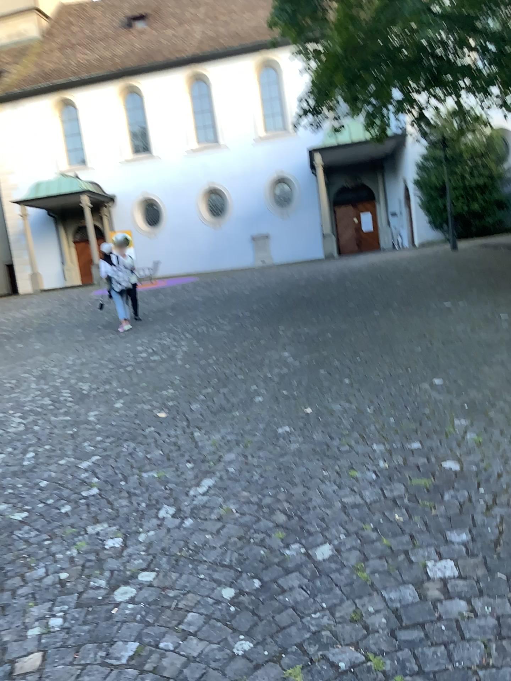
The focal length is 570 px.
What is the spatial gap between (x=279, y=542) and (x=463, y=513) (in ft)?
2.59

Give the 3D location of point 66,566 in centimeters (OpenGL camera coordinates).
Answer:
(-84, -104, -253)

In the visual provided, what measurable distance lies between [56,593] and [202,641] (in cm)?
77

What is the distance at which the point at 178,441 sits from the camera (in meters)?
3.87

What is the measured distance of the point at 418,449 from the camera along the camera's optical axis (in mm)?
3086

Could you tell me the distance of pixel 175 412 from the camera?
451 cm

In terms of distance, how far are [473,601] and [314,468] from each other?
129cm

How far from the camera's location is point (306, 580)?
2.16 metres

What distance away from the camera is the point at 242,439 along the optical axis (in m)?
3.72

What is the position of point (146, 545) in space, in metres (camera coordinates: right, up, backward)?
(-0.49, -0.97, -2.60)

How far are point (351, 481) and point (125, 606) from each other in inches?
48.9

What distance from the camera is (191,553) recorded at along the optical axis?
2.47 m

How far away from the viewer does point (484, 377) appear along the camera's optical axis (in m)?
4.10

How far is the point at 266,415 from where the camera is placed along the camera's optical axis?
4109 millimetres

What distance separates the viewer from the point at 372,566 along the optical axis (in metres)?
2.16

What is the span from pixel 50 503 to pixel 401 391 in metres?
2.46

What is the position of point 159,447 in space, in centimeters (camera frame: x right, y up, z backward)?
(-64, -77, -382)
